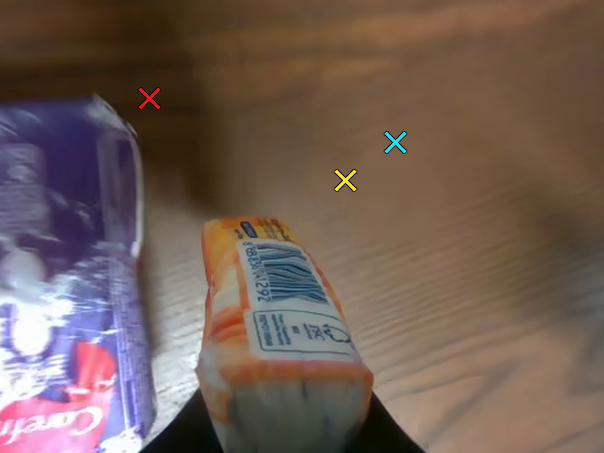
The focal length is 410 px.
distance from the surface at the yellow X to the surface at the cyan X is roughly 3 cm
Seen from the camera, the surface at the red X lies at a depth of 17 cm.
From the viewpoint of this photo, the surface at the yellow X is 20 cm away.
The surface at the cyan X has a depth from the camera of 21 cm.
